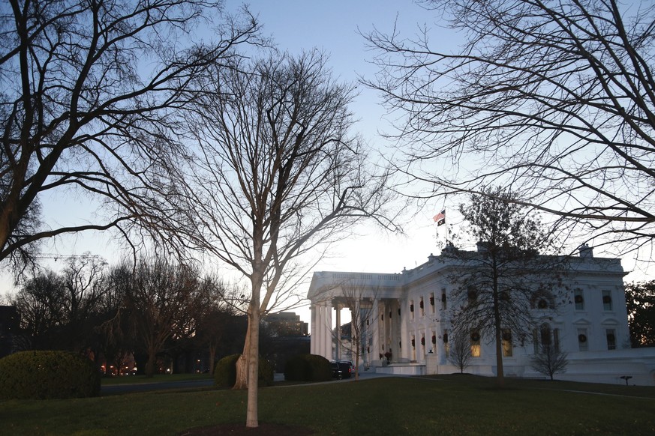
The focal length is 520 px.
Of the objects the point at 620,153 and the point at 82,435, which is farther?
the point at 82,435

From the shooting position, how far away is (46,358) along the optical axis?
1839 cm

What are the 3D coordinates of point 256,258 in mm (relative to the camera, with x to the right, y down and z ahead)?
(-1460, 847, 10742)

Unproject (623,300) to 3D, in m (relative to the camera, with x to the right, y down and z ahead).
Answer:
(30.46, 8.47, 53.47)

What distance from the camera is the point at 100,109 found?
10664 millimetres

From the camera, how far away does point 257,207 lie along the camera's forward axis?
1105 cm

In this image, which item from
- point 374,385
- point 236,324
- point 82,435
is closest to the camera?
point 82,435

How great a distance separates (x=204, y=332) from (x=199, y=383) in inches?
898

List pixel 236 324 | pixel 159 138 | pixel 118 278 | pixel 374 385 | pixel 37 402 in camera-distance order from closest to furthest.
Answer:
1. pixel 159 138
2. pixel 37 402
3. pixel 374 385
4. pixel 118 278
5. pixel 236 324

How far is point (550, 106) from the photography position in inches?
249

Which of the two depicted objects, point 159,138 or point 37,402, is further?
point 37,402

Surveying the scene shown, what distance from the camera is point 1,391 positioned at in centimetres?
1745

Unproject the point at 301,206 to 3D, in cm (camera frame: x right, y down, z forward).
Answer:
(-60, -27, 1187)

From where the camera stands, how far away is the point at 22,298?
58.9 m

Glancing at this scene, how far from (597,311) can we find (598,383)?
2663cm

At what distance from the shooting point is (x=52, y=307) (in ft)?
180

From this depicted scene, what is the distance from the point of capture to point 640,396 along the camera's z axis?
1980 cm

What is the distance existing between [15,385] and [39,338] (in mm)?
42560

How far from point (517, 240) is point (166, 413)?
15323 mm

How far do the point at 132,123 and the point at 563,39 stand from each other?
8689mm

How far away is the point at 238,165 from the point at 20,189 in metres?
4.16

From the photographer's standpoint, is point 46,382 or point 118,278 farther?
point 118,278

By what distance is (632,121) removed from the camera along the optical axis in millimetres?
6133
